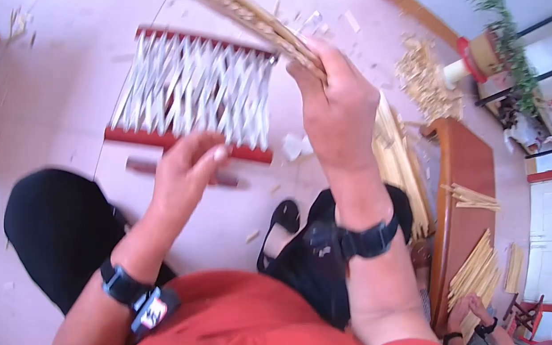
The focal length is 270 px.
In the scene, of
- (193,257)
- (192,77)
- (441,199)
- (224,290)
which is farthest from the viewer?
(441,199)

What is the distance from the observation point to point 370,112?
0.225 m

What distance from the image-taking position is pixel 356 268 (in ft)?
0.959

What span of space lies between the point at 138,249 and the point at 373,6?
1.513 metres

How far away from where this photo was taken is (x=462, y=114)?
53.90 inches

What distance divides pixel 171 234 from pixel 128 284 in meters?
0.080

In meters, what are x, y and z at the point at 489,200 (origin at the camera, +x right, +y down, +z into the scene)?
(0.951, 0.105, 0.941)

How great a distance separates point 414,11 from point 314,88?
1.560 metres

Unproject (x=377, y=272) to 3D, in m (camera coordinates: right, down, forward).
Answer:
(0.113, 0.109, 0.272)

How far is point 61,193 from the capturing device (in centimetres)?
167.7

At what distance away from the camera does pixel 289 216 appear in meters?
0.801

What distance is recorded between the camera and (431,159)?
116.1 centimetres

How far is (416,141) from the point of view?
1.108 m

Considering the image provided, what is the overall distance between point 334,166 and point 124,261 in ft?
0.802

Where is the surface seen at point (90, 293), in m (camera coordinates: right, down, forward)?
(-0.212, 0.135, 0.238)

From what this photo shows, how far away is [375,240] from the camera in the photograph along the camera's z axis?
0.266 metres

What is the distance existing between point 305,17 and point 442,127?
0.717m

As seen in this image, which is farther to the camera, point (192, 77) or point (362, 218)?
point (192, 77)

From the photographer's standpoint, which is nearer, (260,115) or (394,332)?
(394,332)

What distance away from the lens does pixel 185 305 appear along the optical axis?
30.2cm

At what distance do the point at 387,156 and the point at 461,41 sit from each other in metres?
0.951

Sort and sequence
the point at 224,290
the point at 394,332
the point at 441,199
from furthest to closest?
the point at 441,199, the point at 224,290, the point at 394,332

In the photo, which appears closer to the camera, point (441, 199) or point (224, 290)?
point (224, 290)
